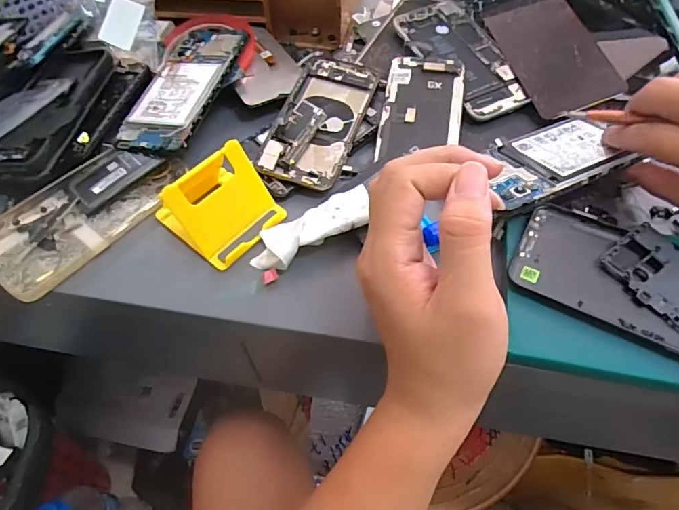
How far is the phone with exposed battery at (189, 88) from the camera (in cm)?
41.0
